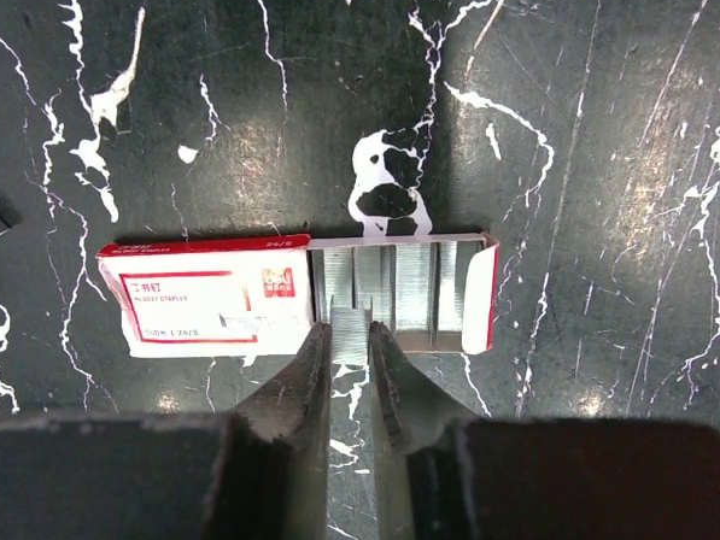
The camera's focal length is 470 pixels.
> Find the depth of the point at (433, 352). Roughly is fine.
16 centimeters
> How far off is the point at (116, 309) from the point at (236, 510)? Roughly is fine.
15 centimeters
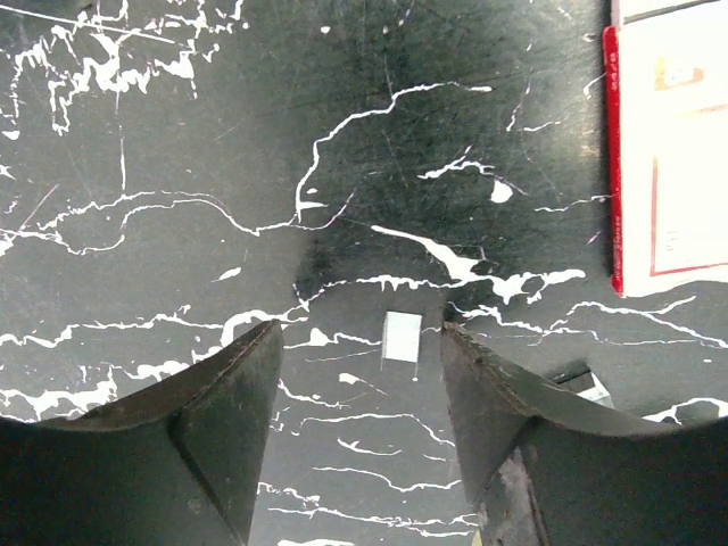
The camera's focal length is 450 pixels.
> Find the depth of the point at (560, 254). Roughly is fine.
13 centimeters
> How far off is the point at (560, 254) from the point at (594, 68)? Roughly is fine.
5 centimeters
